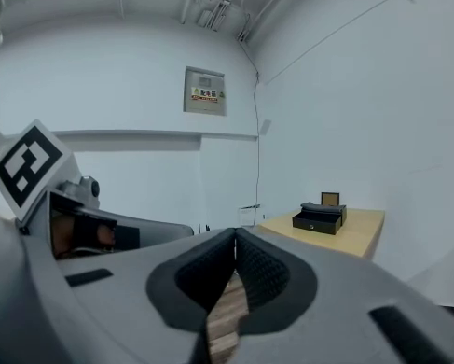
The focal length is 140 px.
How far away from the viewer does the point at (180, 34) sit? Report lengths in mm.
1099 mm.
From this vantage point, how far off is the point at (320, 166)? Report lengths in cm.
100.2 cm.
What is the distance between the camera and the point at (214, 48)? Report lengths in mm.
1285 mm.
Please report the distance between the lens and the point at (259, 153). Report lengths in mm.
1598 mm.
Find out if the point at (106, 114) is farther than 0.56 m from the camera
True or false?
True.
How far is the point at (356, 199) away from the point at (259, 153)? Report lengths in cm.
109.0 cm.
